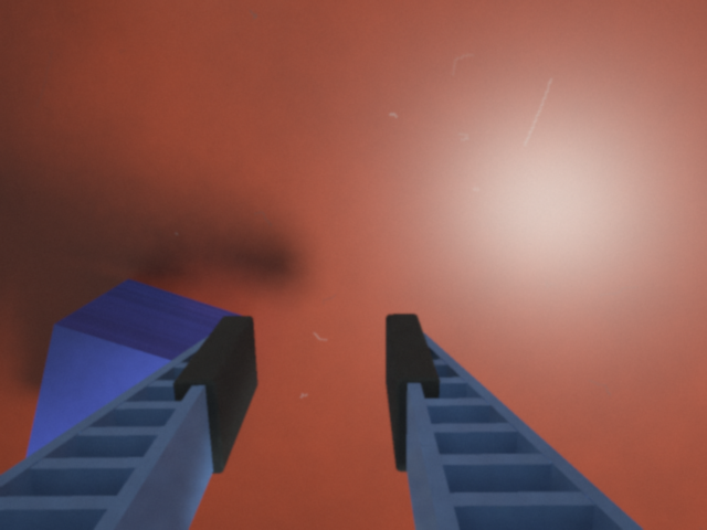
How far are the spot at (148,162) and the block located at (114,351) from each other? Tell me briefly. Roughly 0.074 meters.
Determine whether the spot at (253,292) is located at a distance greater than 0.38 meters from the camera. no
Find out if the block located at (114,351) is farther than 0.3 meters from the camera no
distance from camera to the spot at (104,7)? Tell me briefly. Depth: 0.176 meters.
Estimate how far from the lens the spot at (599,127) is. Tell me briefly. Looks like 0.184 meters.
